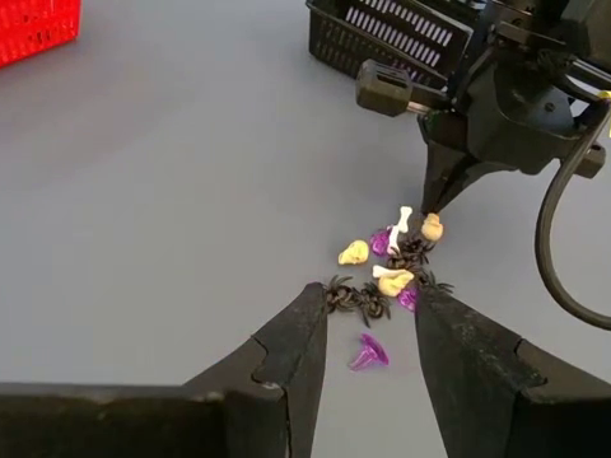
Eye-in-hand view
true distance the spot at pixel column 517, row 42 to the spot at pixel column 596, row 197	273 mm.
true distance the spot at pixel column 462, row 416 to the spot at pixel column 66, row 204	268 mm.
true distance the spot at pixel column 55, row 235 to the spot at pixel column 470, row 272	291 mm.
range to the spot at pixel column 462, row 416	73 mm.
